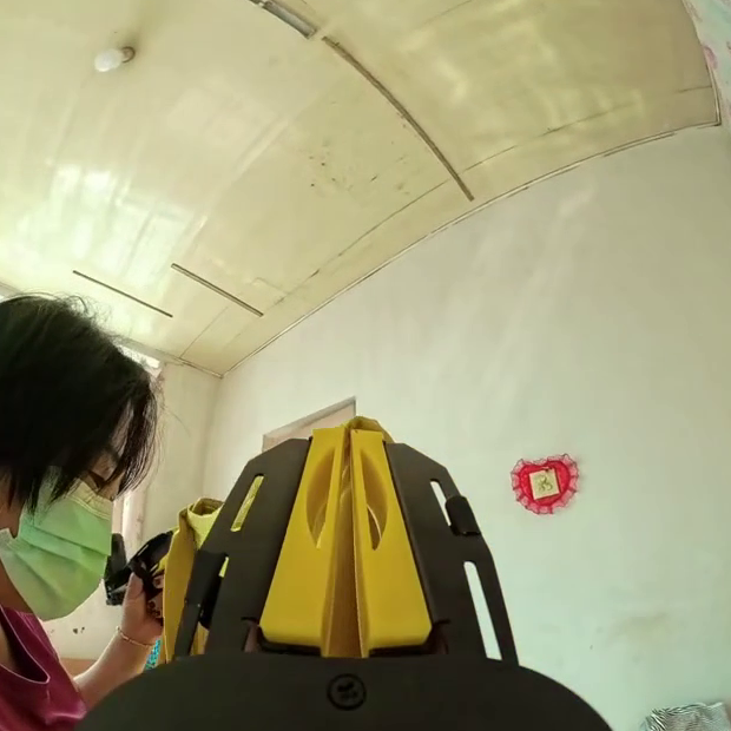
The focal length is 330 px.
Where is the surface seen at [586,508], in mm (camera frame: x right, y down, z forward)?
(905, 525, 1070)

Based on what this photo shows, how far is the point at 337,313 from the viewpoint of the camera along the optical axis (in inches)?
103.58

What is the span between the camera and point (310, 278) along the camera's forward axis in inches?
101.20

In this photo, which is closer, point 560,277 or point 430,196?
point 560,277

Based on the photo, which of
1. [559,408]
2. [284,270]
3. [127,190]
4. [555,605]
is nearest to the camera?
[555,605]

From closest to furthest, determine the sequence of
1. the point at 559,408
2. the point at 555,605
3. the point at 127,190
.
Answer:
the point at 555,605 → the point at 559,408 → the point at 127,190

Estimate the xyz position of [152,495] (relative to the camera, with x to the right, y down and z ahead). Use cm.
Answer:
(-216.6, 122.2, 271.7)

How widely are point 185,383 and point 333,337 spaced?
2023 mm

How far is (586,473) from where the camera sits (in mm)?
1132

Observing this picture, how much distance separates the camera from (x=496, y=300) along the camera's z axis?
5.721 ft

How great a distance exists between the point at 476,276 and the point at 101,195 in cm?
246.8

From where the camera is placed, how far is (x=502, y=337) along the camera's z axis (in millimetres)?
1635

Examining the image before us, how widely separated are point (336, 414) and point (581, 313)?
158.3 cm

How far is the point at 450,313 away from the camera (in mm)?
1912

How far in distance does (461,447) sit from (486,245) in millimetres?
1238

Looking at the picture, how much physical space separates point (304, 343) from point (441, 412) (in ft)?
4.85

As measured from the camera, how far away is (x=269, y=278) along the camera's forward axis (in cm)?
253.0

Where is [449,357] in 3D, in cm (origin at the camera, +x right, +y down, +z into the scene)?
(46.0, -5.1, 179.1)

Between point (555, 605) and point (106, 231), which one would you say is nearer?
point (555, 605)

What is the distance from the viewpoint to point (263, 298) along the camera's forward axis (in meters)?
2.71

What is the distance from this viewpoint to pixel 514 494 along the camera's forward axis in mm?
1285

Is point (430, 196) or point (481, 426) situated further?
point (430, 196)

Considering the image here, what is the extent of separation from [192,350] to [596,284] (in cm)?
345.7
